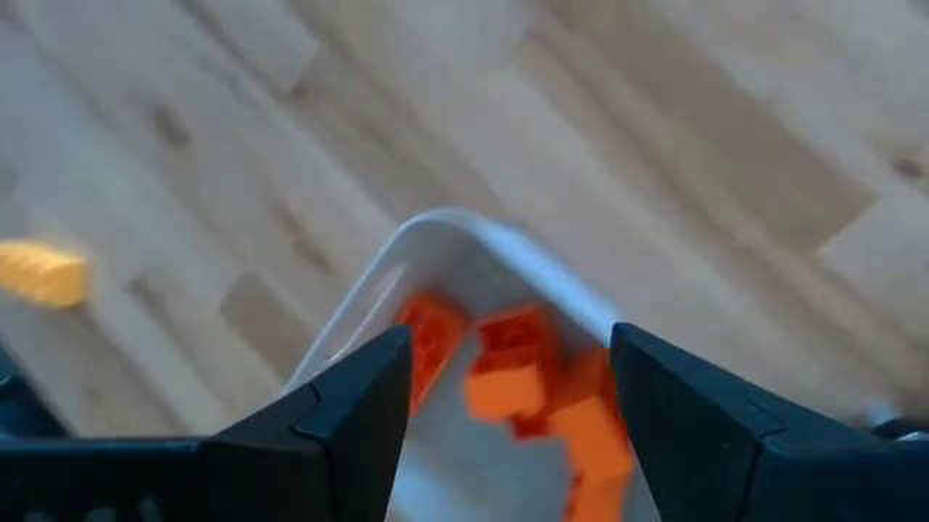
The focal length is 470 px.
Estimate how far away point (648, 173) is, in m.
0.224
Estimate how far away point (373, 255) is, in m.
0.272
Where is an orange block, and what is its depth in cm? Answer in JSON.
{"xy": [437, 321], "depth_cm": 23.9}
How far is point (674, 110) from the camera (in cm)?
21.8
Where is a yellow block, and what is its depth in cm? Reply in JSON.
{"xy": [44, 273], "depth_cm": 32.4}
